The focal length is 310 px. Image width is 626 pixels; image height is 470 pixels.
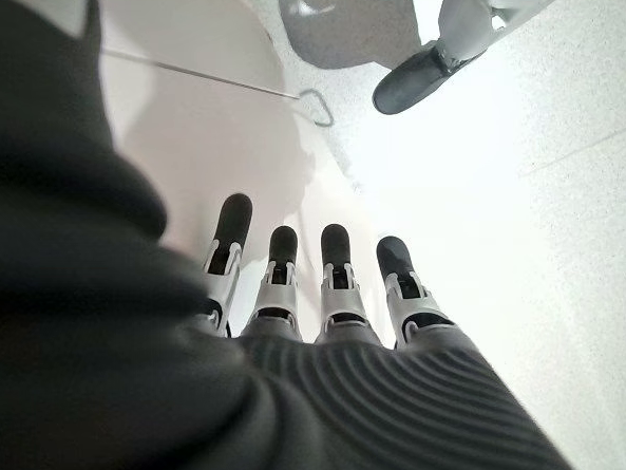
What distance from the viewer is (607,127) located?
1.603ft

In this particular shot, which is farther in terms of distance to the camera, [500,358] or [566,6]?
[500,358]

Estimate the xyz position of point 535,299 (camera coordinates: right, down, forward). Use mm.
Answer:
(404, 118, 613)

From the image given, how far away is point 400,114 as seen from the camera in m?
0.537

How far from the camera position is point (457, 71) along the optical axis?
19.21 inches

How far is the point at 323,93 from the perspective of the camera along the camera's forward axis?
53.9 cm

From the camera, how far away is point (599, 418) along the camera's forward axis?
66.9cm

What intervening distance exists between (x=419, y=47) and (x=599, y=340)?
61.1 cm

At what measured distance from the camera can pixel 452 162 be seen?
54.7 cm

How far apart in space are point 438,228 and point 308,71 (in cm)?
35.4

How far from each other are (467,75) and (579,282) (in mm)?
407

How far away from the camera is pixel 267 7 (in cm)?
50.8

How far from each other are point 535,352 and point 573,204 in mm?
293

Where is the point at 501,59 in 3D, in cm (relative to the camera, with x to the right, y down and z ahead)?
(27.5, -25.7, 49.1)

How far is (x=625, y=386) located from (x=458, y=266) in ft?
1.306

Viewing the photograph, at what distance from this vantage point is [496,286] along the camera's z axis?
615 millimetres

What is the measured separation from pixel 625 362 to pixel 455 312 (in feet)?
1.031

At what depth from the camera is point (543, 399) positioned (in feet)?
2.206

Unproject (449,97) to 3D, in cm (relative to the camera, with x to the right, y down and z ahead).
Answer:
(21.1, -21.5, 51.8)
